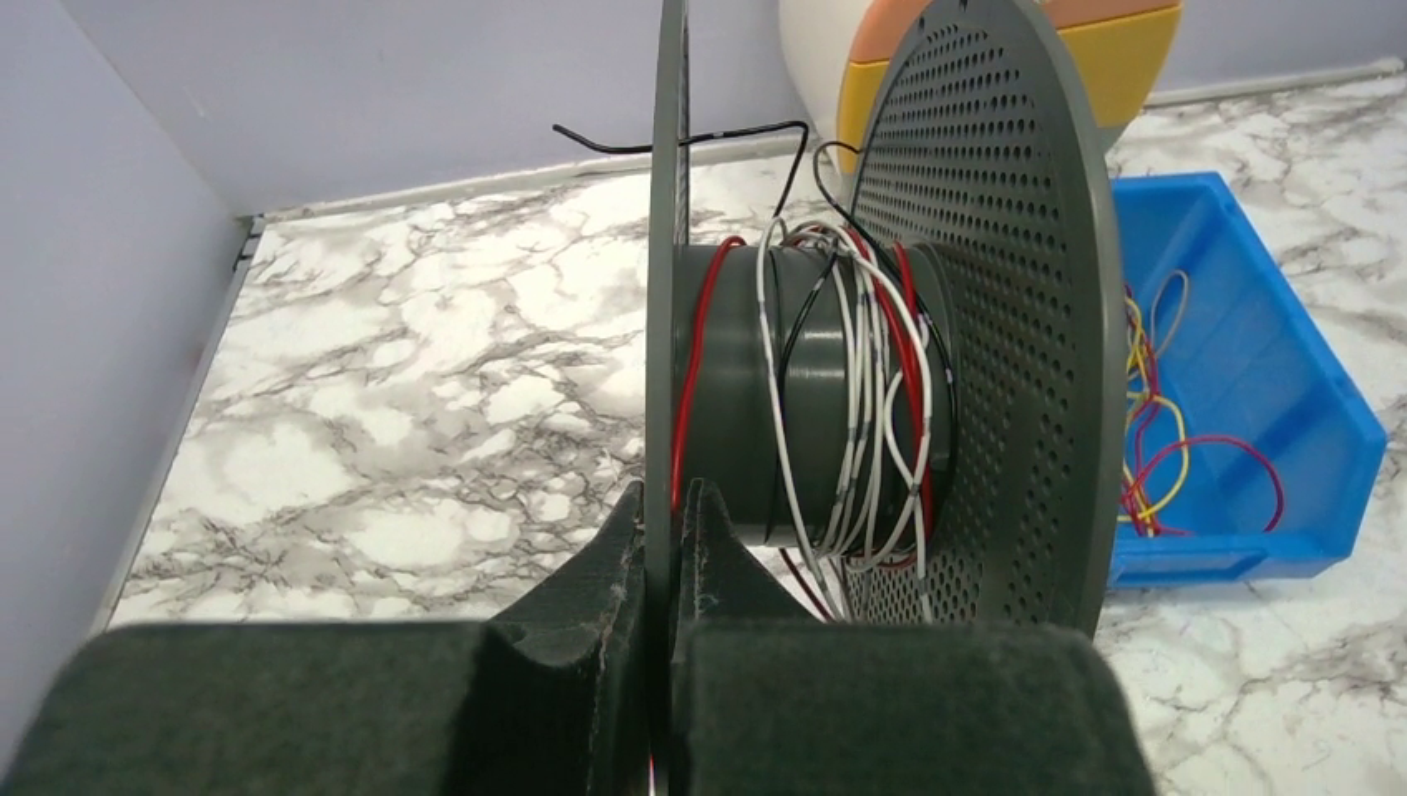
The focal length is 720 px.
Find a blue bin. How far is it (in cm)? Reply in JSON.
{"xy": [1258, 382], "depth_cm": 40.5}
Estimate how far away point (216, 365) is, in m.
0.582
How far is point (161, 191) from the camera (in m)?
0.619
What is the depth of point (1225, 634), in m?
0.399
